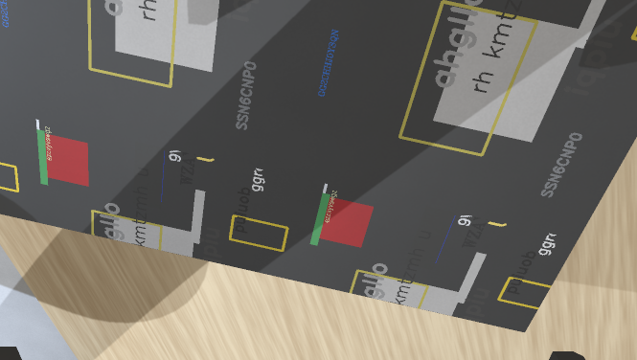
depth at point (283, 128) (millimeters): 202
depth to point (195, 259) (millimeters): 285
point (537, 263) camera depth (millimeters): 222
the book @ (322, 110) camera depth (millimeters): 197
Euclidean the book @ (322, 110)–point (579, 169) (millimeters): 85
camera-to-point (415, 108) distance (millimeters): 194
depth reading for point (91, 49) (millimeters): 193
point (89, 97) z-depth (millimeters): 203
